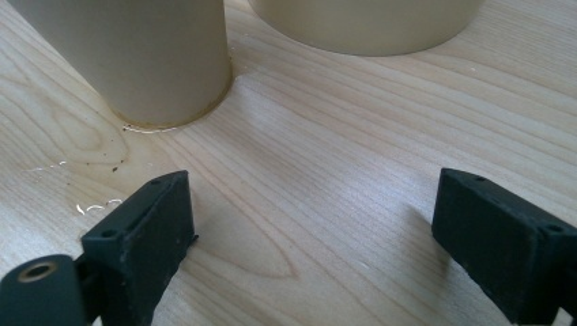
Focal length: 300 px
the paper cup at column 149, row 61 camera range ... 92 mm
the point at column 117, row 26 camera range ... 79 mm
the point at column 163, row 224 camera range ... 69 mm
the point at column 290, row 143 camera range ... 118 mm
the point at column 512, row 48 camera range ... 145 mm
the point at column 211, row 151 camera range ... 116 mm
